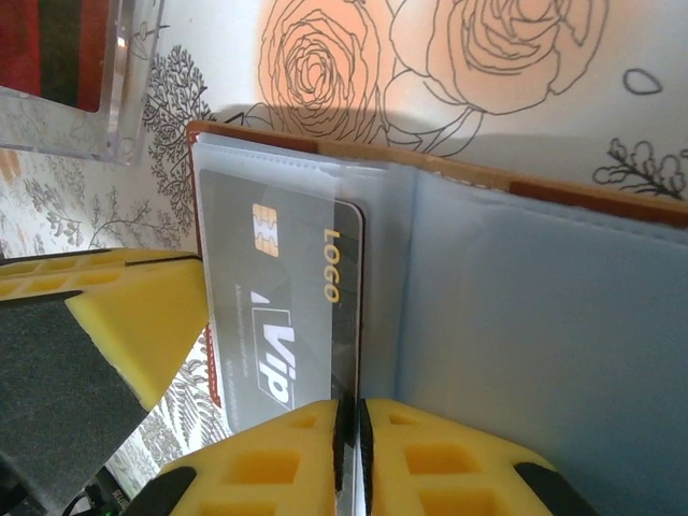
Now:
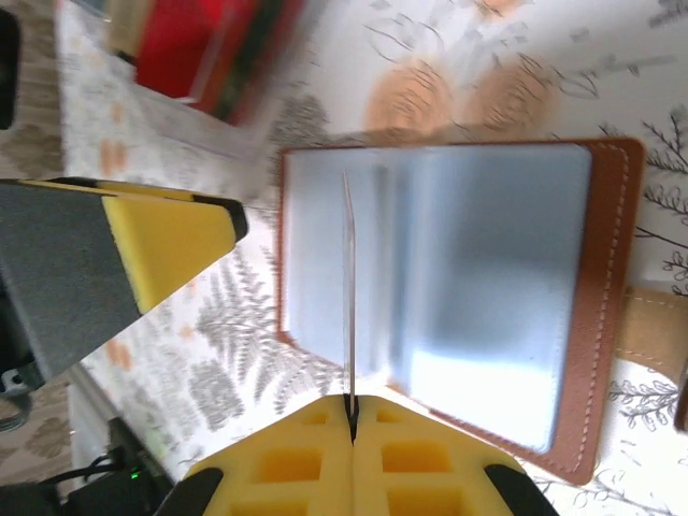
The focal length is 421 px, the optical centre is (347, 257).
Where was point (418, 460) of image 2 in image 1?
on the gripper
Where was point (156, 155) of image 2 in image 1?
[44, 154]
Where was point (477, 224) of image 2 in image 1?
[469, 286]
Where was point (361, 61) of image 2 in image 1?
out of view
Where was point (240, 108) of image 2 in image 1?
[92, 80]
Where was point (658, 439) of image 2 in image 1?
out of view
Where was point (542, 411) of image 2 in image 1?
out of view
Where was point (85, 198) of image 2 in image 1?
moved
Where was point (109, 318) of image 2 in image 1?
moved
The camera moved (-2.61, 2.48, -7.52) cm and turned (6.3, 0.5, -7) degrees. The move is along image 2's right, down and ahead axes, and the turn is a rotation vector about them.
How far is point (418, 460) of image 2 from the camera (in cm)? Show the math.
Match in image 1: it moves with the camera, so can't triangulate
Depth by eye ≈ 7.1 cm
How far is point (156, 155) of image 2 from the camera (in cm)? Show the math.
Match in image 1: (44, 154)
Lens distortion: small
With the camera's turn undone = (44, 154) rotated by (-6.3, -0.5, 7) degrees = (58, 166)
Shift in x = 58 − 156 = -98 px
Pixels from centre = 58 − 347 = -289 px
Depth = (focal length × move right − pixels from centre × move ahead) / shift = (421 × (-2.61) − (-289) × (-7.52)) / (-98) = (-1098.81 − 2173.28) / (-98) = -3272.09 / (-98) = 33.4 cm
